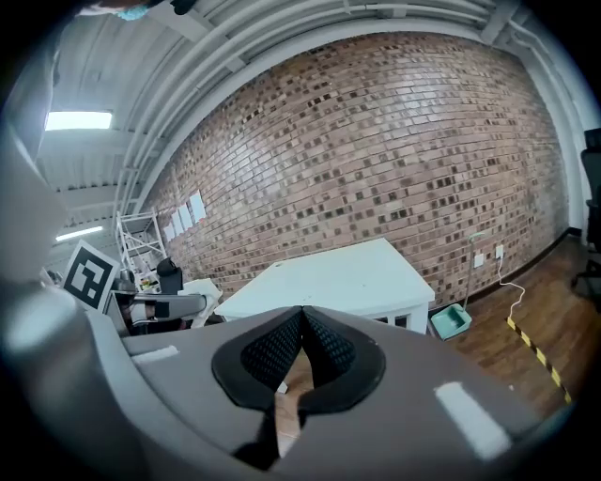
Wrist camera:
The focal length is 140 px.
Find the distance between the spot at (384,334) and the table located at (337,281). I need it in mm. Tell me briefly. It's about 462 mm.
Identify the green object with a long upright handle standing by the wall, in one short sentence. It is a long-handled dustpan.
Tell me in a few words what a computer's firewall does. Blocks unauthorized network traffic
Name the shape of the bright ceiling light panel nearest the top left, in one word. Rectangular
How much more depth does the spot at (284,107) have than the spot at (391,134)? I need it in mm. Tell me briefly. The spot at (284,107) sits 152 mm further back.
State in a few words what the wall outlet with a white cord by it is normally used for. Supplying electrical power
